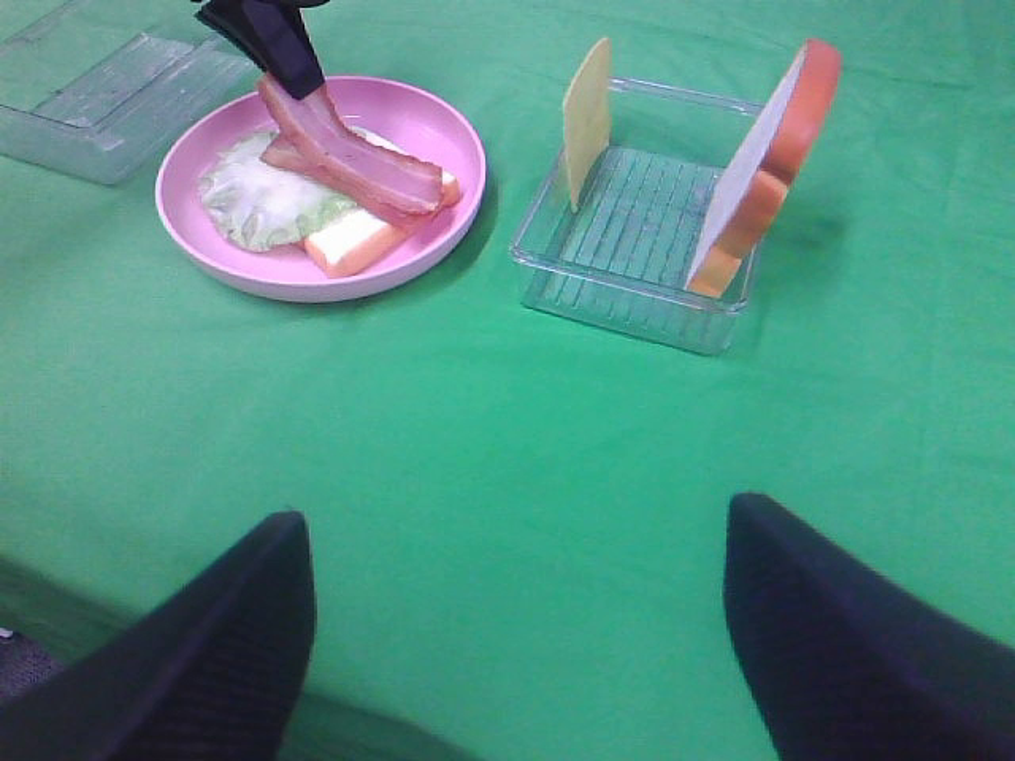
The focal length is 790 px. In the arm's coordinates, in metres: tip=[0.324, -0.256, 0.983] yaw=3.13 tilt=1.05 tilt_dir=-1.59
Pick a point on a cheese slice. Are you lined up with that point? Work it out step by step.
Cheese slice: pixel (587, 99)
Going straight down, the gripper lands: below the picture
Gap right in the picture ~ 0.062 m
Gap up in the picture ~ 0.401 m
Picture right, in the arm's axes = (cos(yaw), sin(yaw)) = (cos(3.13), sin(3.13)) = (-1.000, 0.012)
Picture up, in the arm's axes = (-sin(yaw), cos(yaw)) = (-0.012, -1.000)
Move = gap right * picture right + gap up * picture up = 0.062 * (-1.000, 0.012) + 0.401 * (-0.012, -1.000) = (-0.067, -0.400) m
Target = tip + move = (0.324, -0.256) + (-0.067, -0.400) = (0.257, -0.656) m
Length of the move = sqrt((-0.067)**2 + (-0.400)**2) = 0.406 m
Lined up (within 0.02 m)? 0.406 >= 0.02, so no
